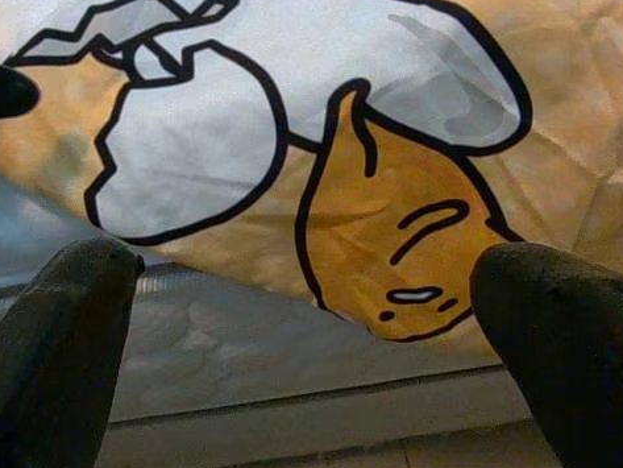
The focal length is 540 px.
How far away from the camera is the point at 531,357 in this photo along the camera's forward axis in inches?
3.51

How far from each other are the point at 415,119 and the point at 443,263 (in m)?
0.086

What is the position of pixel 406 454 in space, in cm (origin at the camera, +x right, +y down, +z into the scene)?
(12.1, 28.5, 71.8)

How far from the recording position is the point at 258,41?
26.3 centimetres

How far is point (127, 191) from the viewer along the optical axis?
260 millimetres

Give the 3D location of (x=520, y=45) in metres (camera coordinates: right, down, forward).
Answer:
(0.093, -0.084, 0.244)

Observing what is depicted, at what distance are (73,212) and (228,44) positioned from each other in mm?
117

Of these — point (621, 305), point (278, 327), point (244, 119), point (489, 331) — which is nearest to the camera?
point (621, 305)

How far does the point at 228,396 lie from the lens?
0.452m

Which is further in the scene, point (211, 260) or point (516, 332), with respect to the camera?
point (211, 260)

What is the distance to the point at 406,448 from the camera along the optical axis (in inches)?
28.38

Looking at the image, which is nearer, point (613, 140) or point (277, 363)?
point (613, 140)

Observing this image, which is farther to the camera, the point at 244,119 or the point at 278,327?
the point at 278,327

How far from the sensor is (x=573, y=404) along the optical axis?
80 mm

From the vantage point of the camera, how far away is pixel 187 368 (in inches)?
15.46

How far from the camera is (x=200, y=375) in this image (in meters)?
0.406

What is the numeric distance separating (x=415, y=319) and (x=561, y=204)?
0.333 feet

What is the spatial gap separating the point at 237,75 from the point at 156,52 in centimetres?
4.8

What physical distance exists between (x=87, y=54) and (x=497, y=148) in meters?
0.213

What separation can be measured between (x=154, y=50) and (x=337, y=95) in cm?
10.0

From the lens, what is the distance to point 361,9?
0.837 feet

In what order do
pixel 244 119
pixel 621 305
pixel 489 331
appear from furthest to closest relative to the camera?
pixel 244 119, pixel 489 331, pixel 621 305

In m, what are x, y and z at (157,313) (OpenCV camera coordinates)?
(-0.098, 0.050, 0.335)
